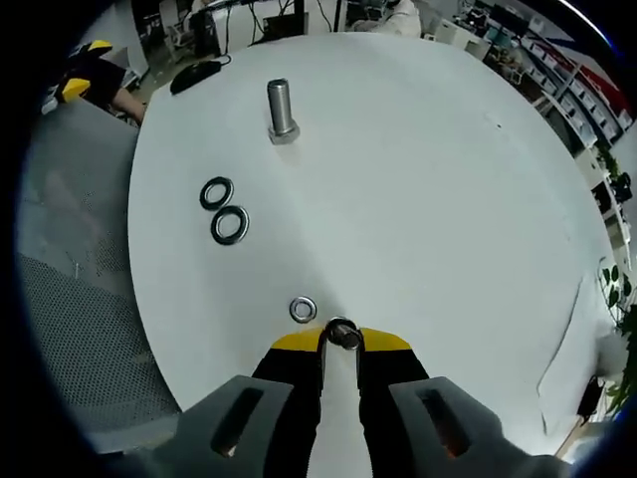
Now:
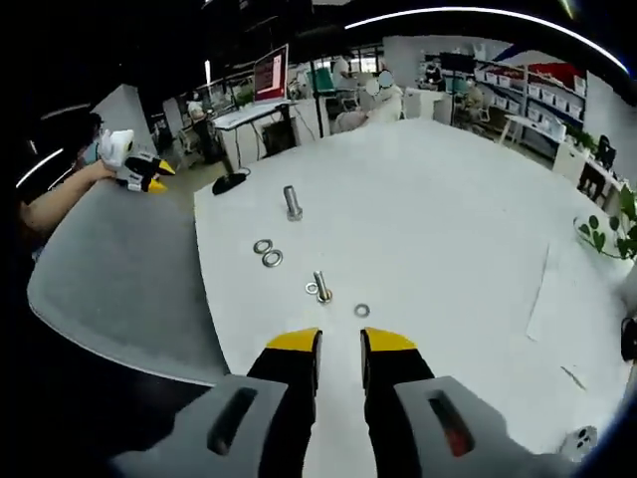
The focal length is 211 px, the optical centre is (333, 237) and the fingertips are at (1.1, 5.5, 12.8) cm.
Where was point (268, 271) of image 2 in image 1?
[220, 253]
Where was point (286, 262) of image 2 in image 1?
[251, 237]
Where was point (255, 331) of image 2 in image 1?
[199, 365]
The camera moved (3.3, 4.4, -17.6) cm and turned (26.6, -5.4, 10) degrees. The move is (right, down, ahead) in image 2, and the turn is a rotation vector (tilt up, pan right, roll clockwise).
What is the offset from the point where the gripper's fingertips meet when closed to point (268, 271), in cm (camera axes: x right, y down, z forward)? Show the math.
In image 1: (220, 253)
Lens distortion: small
Corrected for the turn = (220, 253) rotated by (-26.6, 5.4, -10) degrees = (241, 381)
Shift in y = 381 - 271 = 110 px
Pixels from centre = 381 - 237 = 144 px
Depth = (focal length * move down - pixels from centre * move ahead) / shift = (211 * 4.4 - 144 * (-17.6)) / 110 = (928.4 - (-2534.4)) / 110 = 3462.8 / 110 = 31.5 cm
Right of the camera: about -10.2 cm
Down from the camera: about 5.4 cm
Offset = (right, down, depth) - fingertips = (-10.2, 5.4, 31.5) - (1.1, 5.5, 12.8) = (-11.3, -0.1, 18.7) cm
Between the fingers? no
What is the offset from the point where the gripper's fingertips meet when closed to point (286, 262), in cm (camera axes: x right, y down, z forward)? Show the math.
In image 1: (251, 237)
Lens distortion: small
Corrected for the turn = (251, 237) rotated by (-26.6, 5.4, -10) degrees = (275, 355)
Shift in y = 355 - 262 = 93 px
Pixels from centre = 355 - 237 = 118 px
Depth = (focal length * move down - pixels from centre * move ahead) / shift = (211 * 4.4 - 118 * (-17.6)) / 93 = (928.4 - (-2076.8)) / 93 = 3005.2 / 93 = 32.3 cm
Right of the camera: about -7.5 cm
Down from the camera: about 4.0 cm
Offset = (right, down, depth) - fingertips = (-7.5, 4.0, 32.3) - (1.1, 5.5, 12.8) = (-8.6, -1.5, 19.5) cm
Between the fingers? no
